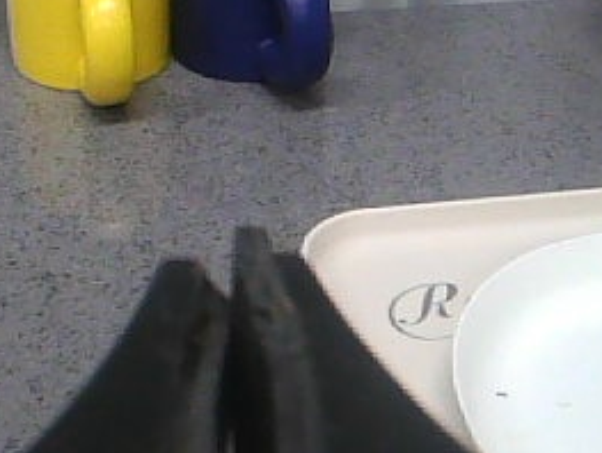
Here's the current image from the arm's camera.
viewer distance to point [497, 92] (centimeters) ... 59.2
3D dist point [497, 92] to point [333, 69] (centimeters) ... 8.9
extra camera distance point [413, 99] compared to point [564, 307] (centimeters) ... 15.4
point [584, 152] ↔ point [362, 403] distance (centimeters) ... 47.3
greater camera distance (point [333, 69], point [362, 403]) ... point [333, 69]
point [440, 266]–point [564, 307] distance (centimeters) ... 5.1
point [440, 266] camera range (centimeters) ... 45.6
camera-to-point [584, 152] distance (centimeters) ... 54.1
